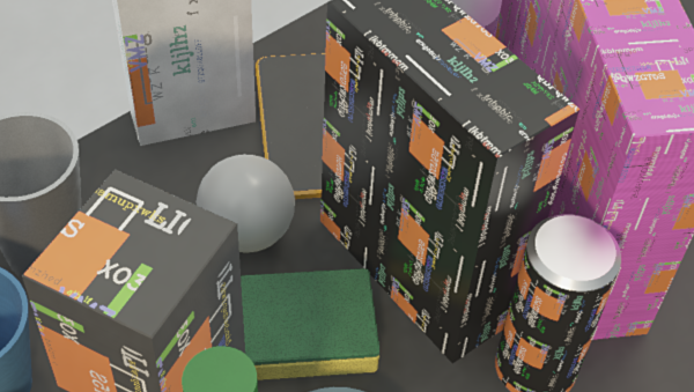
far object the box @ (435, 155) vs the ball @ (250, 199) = the ball
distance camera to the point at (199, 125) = 33 inches
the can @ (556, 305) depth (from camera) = 24 inches
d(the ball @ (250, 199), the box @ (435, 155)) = 6 inches
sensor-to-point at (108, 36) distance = 89 inches
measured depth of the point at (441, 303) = 27 inches
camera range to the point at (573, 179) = 27 inches
